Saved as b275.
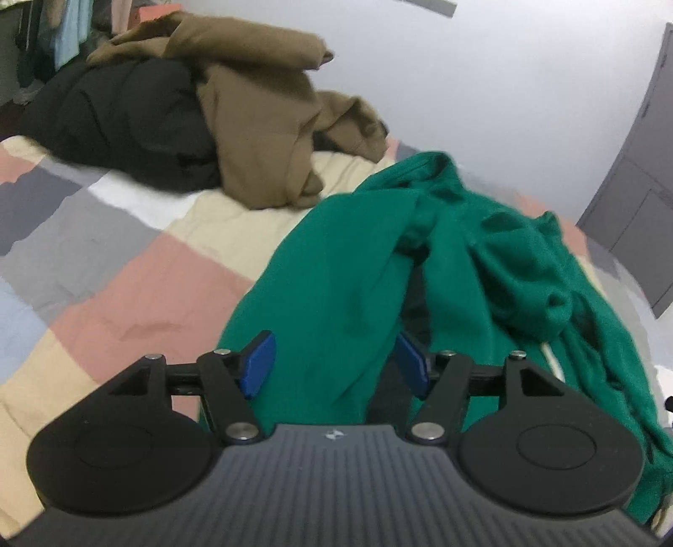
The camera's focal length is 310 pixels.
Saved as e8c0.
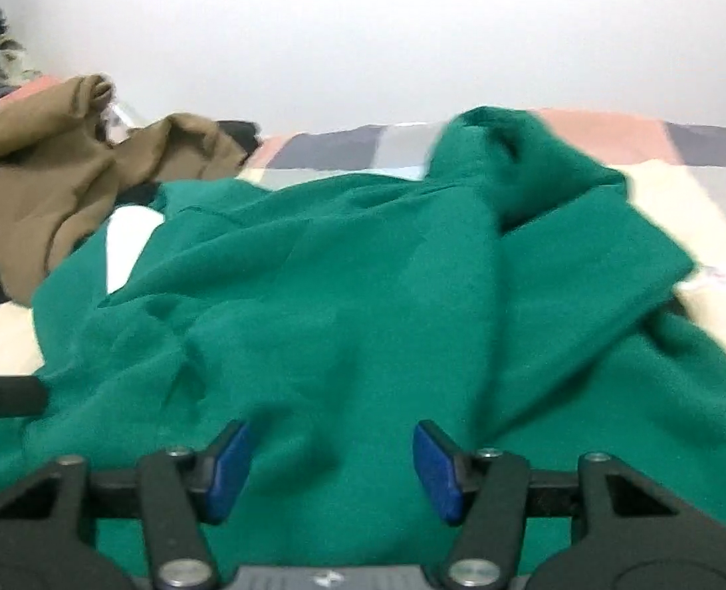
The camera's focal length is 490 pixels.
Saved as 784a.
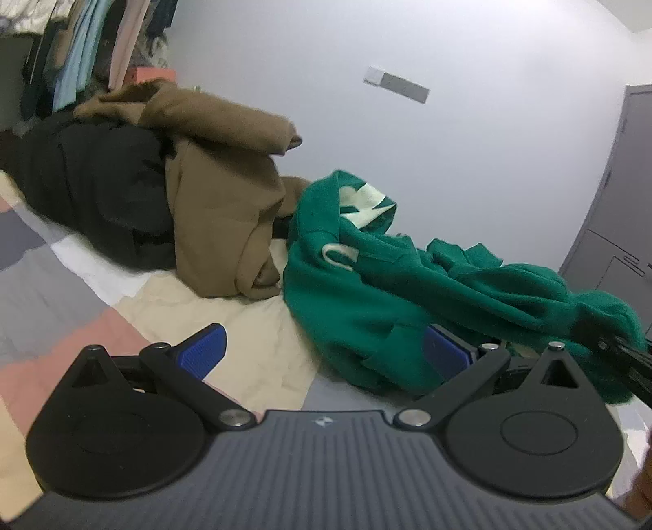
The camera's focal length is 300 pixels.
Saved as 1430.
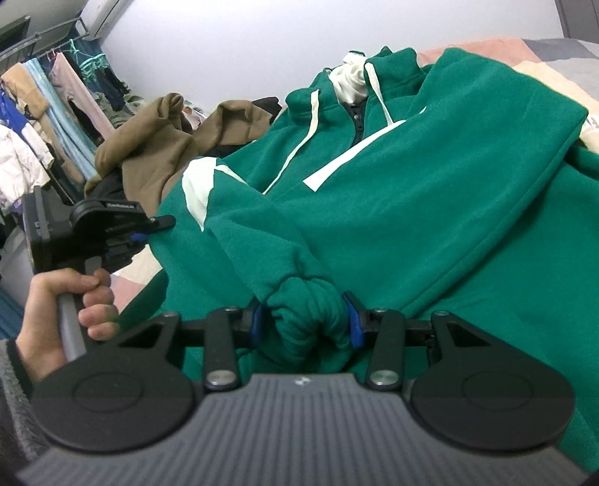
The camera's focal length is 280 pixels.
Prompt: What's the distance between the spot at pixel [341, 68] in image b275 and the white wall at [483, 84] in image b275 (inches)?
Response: 30.9

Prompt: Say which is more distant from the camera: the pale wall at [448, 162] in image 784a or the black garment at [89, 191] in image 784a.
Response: pale wall

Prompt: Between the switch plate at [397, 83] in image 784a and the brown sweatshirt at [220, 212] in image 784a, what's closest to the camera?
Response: brown sweatshirt

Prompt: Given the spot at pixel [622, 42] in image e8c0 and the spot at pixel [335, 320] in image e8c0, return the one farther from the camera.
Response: spot at pixel [622, 42] in image e8c0

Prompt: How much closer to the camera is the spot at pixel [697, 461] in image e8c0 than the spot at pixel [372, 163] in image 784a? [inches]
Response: 58.6

